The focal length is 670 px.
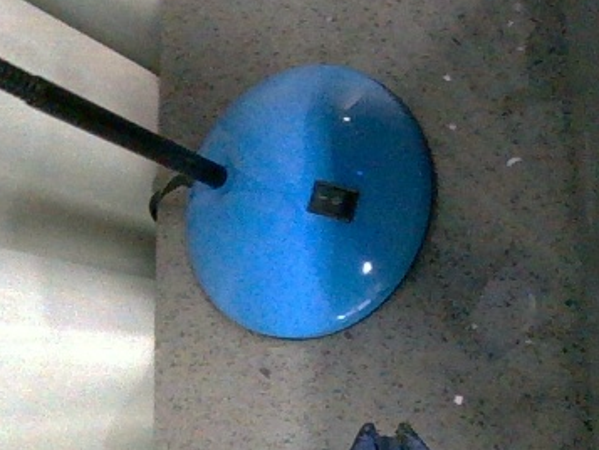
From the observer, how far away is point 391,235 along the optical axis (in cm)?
30.2

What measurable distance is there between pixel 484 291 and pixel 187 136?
0.643 feet

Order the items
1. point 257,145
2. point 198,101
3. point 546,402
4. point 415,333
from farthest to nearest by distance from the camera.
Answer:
point 198,101 > point 257,145 > point 415,333 > point 546,402

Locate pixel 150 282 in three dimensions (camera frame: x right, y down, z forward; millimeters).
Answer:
(-89, 35, 402)

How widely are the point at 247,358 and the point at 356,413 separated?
0.068 meters

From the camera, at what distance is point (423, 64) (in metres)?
0.327

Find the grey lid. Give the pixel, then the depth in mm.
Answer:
(317,200), 299 mm

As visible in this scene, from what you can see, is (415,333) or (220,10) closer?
(415,333)

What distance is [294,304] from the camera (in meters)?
0.320

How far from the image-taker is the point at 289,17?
0.374 metres

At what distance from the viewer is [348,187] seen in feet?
0.969

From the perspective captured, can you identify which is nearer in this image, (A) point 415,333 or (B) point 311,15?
(A) point 415,333

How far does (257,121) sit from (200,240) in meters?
0.067

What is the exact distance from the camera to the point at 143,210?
1.368ft

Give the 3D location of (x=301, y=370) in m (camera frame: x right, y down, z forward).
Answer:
(0.001, 0.072, 0.327)

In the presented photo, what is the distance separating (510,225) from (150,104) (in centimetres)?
22.9

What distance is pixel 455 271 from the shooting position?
0.297 m

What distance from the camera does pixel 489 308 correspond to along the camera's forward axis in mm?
286
